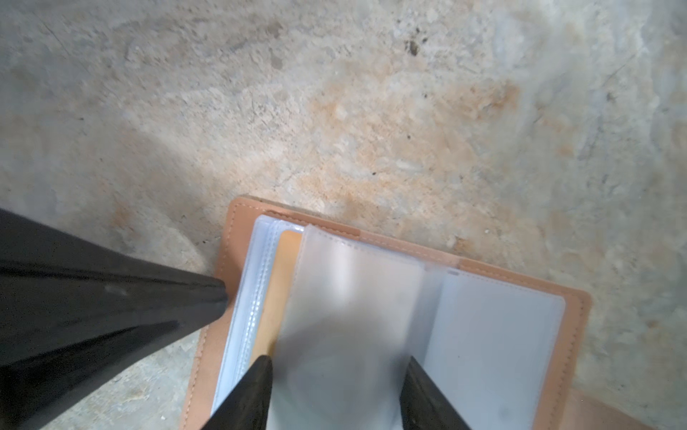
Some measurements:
My hand camera: how far up or down to the card holder near (x=230, y=238) from my aim? Roughly is fine.
up: 37 mm
to reach the card holder near (x=230, y=238) do the jaws go right? True or false?
false
Would a 15 mm advance of the TCP along its approach vector fall short of the card holder near (x=230, y=238)? True or false?
true
